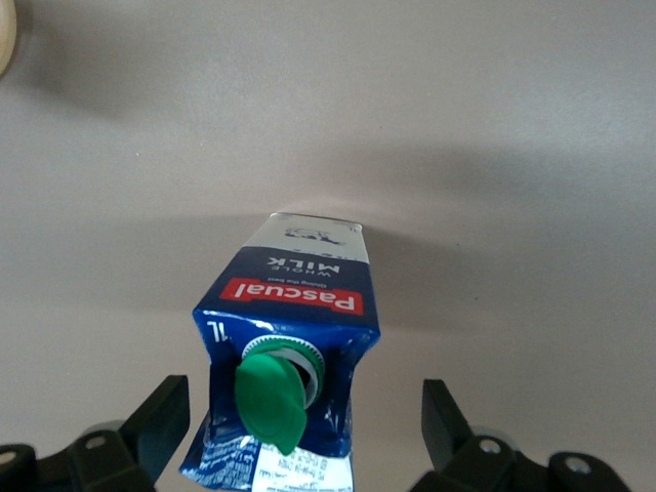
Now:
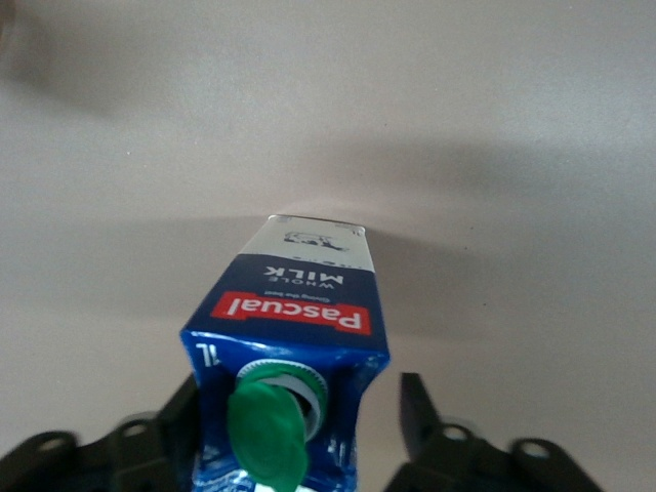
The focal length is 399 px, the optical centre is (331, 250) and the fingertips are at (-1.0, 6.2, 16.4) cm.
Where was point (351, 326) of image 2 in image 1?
[345, 307]
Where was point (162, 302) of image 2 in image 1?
[168, 297]
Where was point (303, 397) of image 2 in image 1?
[303, 368]
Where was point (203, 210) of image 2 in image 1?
[208, 208]
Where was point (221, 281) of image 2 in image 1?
[228, 268]
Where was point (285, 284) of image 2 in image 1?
[286, 272]
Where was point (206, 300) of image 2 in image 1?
[215, 285]
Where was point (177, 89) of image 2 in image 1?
[184, 94]
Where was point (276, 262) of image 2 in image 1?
[277, 254]
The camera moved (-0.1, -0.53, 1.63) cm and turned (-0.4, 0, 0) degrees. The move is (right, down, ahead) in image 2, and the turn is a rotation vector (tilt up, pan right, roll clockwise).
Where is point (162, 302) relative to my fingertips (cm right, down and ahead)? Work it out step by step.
Same point in image 1: (168, 297)
Lens distortion: small
Without the rotation = (168, 297) rotated by (0.4, 0, 0) degrees = (168, 294)
Parallax in y = 294 - 302 = -8 px, too small to triangulate
Depth by eye ≈ 33.6 cm
Right of the camera = (x - centre x) · depth / focal length = (162 - 331) · 33.6 / 399 = -14.2 cm
Down from the camera = (y - centre y) · depth / focal length = (302 - 250) · 33.6 / 399 = 4.4 cm
Offset = (right, down, depth) - fingertips = (-14.2, 4.4, 33.6) - (-1.0, 6.2, 16.4) = (-13.2, -1.8, 17.2) cm
Between the fingers? no
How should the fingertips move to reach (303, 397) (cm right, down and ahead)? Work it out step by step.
Same point in image 1: (303, 368)
Lens distortion: small
Without the rotation = (303, 368) rotated by (0.4, 0, 0) degrees = (303, 365)
Parallax in y = 365 - 397 = -32 px
Pixels from centre = 365 - 250 = 115 px
Depth = (focal length · move down - pixels from centre · move ahead) / parallax = (399 · (-0.53) - 115 · 1.63) / (-32) = (-211.47 - 187.45) / (-32) = -398.92 / (-32) = 12.5 cm
Right of the camera = (x - centre x) · depth / focal length = (303 - 331) · 12.5 / 399 = -0.9 cm
Down from the camera = (y - centre y) · depth / focal length = (397 - 250) · 12.5 / 399 = 4.6 cm
Offset = (right, down, depth) - fingertips = (-0.9, 4.6, 12.5) - (-1.0, 6.2, 16.4) = (0.1, -1.6, -3.9) cm
Between the fingers? no
